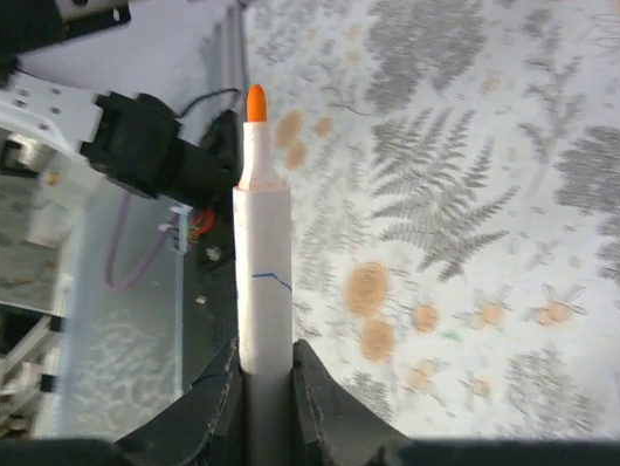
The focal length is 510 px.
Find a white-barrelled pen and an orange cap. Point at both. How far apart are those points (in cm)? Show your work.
White-barrelled pen: at (262, 198), depth ≈ 10.6 cm
Orange cap: at (255, 120), depth ≈ 10.9 cm
Gap across the image ≈ 1.7 cm
Depth gap = 10.9 - 10.6 = 0.3 cm
Straight-line distance = √(gap across the image² + depth gap²) = √(1.7² + 0.3²) = 1.7 cm
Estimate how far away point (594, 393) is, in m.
0.239
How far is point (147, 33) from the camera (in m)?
0.724
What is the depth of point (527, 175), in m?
0.296
